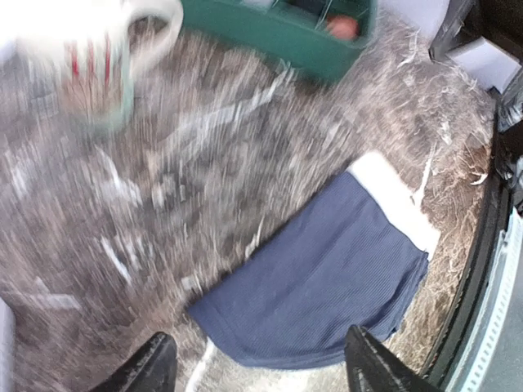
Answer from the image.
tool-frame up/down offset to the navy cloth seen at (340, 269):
down by 7 centimeters
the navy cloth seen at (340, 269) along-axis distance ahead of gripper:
13 centimeters
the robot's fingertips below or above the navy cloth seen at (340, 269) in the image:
below
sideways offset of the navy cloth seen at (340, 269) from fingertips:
right by 7 centimeters
